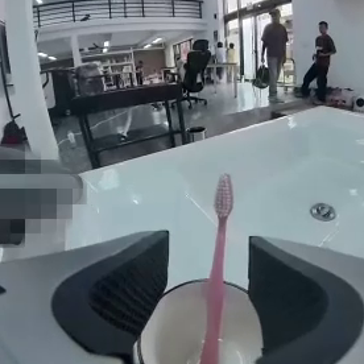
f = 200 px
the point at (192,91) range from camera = 2.96 m
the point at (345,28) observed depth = 2.27 m
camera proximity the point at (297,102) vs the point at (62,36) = the point at (297,102)
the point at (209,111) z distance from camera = 2.78 m
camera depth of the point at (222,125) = 2.57 m
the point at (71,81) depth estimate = 3.65 m
